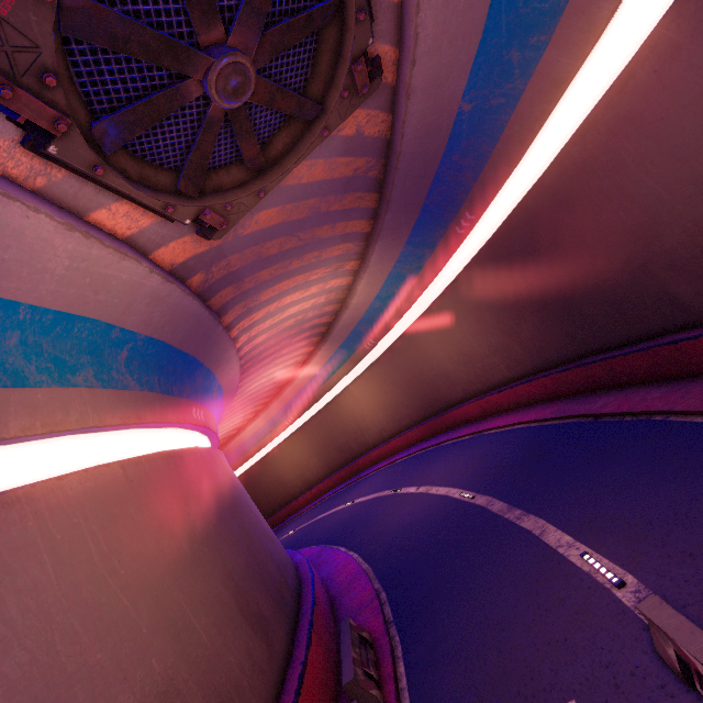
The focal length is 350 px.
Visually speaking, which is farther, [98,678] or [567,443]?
[567,443]

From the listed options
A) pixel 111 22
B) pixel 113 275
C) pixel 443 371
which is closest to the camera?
pixel 111 22

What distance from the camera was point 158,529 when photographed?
7836 mm

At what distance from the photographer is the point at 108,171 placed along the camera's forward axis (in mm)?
5809

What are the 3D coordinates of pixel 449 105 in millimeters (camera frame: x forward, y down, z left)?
(9891, -6908, -2766)

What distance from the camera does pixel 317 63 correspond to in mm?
7316

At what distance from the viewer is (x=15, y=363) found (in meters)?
6.31

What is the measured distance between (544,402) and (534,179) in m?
10.4

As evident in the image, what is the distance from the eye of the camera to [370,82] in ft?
25.8

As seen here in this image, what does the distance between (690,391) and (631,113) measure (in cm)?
752

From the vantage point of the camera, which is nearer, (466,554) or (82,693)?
(82,693)

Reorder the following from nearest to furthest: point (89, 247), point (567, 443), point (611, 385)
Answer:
point (89, 247), point (567, 443), point (611, 385)

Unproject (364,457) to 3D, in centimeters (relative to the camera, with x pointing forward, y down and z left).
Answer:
(3466, 1045, -125)

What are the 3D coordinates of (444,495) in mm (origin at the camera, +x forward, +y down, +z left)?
(15703, 6453, -4147)

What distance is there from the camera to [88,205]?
6.88m

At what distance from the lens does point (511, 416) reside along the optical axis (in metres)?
18.8

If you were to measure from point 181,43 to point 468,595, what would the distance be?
12.5 meters

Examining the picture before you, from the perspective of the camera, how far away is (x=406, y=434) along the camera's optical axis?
97.4 feet

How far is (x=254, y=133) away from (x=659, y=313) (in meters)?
12.5

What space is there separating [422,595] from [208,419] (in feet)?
34.1

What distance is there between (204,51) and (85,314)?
5544mm

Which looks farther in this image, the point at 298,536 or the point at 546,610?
the point at 298,536

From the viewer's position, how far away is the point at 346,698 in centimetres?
831
